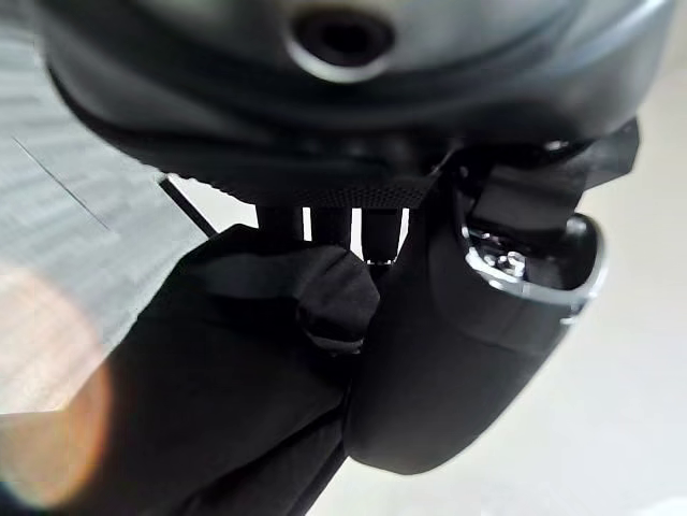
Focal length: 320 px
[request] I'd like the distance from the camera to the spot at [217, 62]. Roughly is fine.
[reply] 0.05 m.
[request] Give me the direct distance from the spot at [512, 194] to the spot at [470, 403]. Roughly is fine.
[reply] 0.05 m.
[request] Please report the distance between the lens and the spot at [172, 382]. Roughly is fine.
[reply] 0.09 m.
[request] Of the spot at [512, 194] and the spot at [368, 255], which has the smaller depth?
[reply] The spot at [512, 194].
